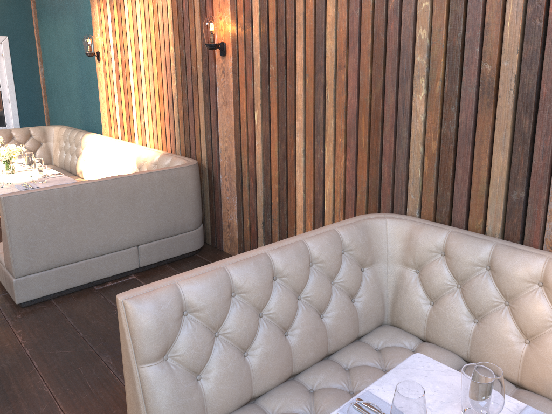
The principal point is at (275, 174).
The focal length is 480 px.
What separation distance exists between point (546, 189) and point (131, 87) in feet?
14.6

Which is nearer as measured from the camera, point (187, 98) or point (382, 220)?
point (382, 220)

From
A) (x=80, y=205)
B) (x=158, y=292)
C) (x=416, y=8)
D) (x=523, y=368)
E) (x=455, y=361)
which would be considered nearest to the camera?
(x=158, y=292)

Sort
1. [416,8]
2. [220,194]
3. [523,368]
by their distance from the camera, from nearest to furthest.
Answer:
[523,368]
[416,8]
[220,194]

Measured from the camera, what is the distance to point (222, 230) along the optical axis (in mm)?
4488

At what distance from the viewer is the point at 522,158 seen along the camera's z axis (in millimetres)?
2299

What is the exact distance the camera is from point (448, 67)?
2.51m

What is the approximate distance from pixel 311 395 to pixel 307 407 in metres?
0.08

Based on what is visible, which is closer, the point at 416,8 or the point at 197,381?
the point at 197,381

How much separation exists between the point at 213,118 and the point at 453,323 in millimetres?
2691

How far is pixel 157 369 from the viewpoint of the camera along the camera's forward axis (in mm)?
1806

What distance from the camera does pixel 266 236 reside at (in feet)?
12.9

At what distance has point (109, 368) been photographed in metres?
2.79

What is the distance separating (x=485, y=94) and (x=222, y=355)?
1.76 metres

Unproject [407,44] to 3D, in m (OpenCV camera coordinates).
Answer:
(0.74, -0.73, 2.67)

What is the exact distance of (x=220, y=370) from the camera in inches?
77.0

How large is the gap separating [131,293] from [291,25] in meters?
2.22

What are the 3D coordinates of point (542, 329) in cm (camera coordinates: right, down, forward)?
(117, 68, 209)

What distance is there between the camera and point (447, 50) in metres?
2.50

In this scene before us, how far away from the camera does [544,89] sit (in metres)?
2.18

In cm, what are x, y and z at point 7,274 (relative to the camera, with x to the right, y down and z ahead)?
(-198, 73, 352)

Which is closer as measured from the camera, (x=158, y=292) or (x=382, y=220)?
(x=158, y=292)

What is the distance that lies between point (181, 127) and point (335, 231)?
2628 millimetres
